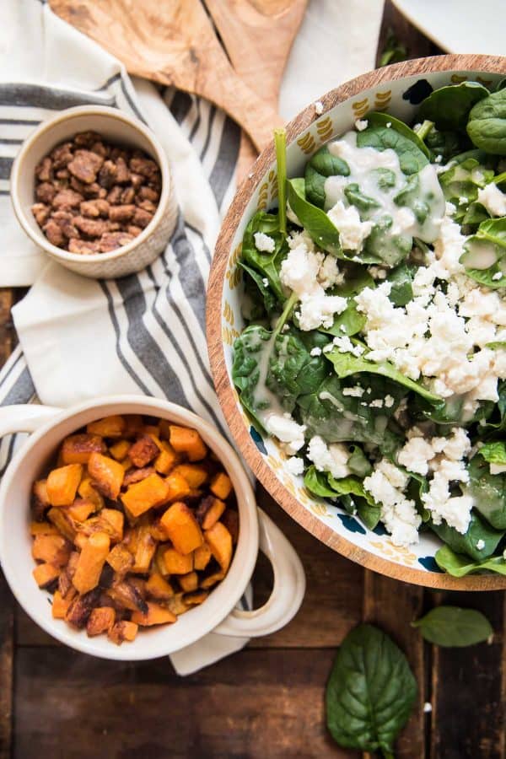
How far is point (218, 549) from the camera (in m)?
0.47
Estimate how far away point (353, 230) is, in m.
0.39
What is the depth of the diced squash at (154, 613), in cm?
47.4
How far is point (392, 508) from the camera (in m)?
0.42
